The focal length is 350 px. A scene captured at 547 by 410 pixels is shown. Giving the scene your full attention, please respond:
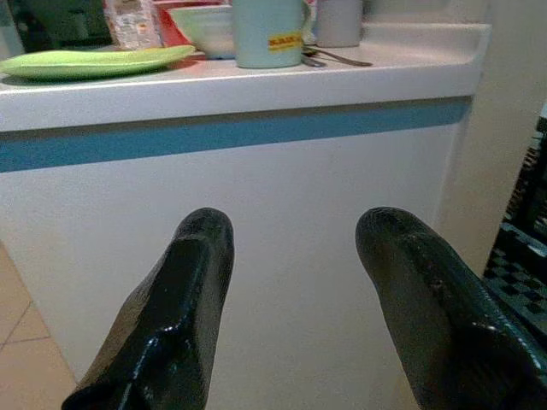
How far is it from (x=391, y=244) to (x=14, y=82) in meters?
0.440

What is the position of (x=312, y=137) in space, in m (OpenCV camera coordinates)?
(0.046, -0.076, 0.408)

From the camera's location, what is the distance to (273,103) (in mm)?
363

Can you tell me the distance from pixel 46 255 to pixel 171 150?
213mm

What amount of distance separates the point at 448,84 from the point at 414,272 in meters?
0.386

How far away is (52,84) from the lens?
341 millimetres

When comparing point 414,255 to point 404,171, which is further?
point 404,171

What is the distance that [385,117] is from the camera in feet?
1.345

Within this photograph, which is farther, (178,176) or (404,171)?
(404,171)

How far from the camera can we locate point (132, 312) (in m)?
0.063

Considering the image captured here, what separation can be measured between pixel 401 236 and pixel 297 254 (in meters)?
0.415

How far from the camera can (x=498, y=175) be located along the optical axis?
0.465 m

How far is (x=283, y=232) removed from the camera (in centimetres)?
46.7

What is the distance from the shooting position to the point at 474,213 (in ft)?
1.623

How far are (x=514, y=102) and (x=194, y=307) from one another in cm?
48.5

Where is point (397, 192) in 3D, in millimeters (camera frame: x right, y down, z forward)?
(168, -14, 466)

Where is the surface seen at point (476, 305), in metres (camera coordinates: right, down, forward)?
(0.036, 0.018, 0.060)

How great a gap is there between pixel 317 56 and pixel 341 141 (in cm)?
14.8

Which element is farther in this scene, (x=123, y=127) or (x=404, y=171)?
(x=404, y=171)

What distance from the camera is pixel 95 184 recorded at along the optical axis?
1.278ft

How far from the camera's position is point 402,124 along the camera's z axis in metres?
0.418

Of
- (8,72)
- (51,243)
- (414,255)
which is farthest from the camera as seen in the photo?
(51,243)

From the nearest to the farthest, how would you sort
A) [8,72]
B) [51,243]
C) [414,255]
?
[414,255]
[8,72]
[51,243]
